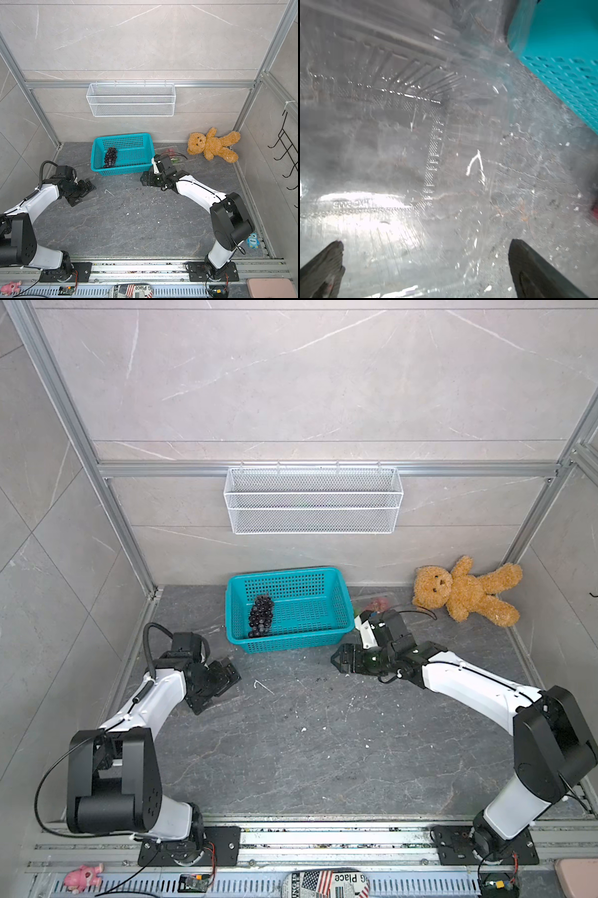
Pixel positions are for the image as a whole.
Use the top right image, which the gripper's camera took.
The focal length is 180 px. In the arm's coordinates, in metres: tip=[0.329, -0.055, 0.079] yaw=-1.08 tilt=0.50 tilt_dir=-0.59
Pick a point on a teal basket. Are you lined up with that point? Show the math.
Teal basket: pixel (586, 83)
Going straight down, the gripper lands at: (393, 198)
Offset right in the picture ≈ 0.143 m
Offset up in the picture ≈ 0.087 m
Picture right, in the arm's axes = (cos(yaw), sin(yaw)) = (cos(-1.08), sin(-1.08)) = (0.471, -0.882)
Picture up, in the arm's axes = (-sin(yaw), cos(yaw)) = (0.882, 0.471)
Move = offset right × picture right + offset up × picture up = 0.143 × (0.471, -0.882) + 0.087 × (0.882, 0.471) = (0.144, -0.085) m
New position = tip + move = (0.329, -0.055) + (0.144, -0.085) = (0.473, -0.140) m
Distance to move = √(0.144² + (-0.085)²) = 0.167 m
Lined up (within 0.02 m)? 0.167 ≥ 0.02, so no
